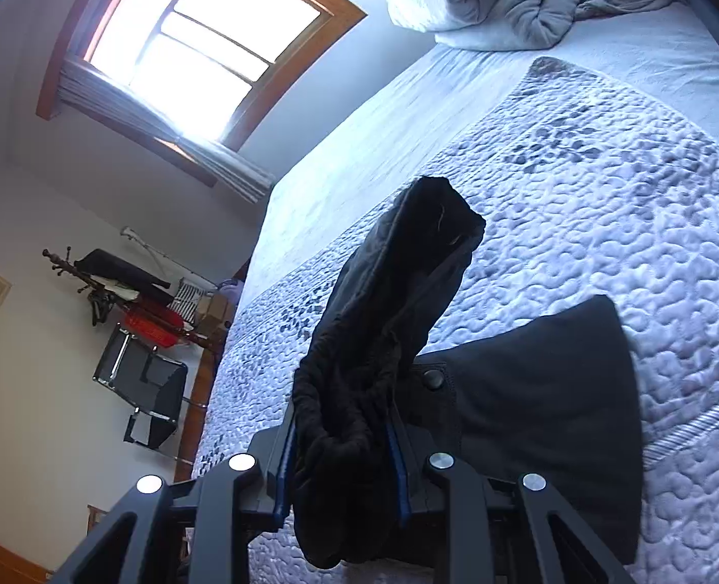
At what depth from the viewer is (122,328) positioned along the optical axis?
1.452 m

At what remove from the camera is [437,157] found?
0.623 m

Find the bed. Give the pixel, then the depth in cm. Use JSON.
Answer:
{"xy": [595, 204], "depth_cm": 27.9}

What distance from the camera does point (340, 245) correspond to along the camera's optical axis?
0.747 m

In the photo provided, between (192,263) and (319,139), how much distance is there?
1.600 metres

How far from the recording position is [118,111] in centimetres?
143.4

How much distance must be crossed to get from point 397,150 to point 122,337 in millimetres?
1707

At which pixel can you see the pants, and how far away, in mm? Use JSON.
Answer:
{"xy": [366, 383], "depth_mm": 105}

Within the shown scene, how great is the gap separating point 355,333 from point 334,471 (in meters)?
0.049

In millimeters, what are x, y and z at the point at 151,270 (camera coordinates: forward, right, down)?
(2206, -1724, -217)

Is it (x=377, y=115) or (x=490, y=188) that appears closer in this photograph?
(x=490, y=188)

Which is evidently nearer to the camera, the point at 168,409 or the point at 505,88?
the point at 505,88

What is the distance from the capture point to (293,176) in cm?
143.4

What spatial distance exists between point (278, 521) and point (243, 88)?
2.316 metres

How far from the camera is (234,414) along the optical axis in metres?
0.678

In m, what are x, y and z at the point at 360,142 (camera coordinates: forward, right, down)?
(1.047, 0.010, -0.543)

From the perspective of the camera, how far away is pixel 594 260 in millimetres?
256

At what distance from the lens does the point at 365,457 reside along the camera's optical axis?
81 millimetres

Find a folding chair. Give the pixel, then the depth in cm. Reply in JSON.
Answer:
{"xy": [141, 383], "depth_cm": 167.2}

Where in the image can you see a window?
[198,51]

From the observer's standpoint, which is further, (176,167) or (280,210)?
(176,167)
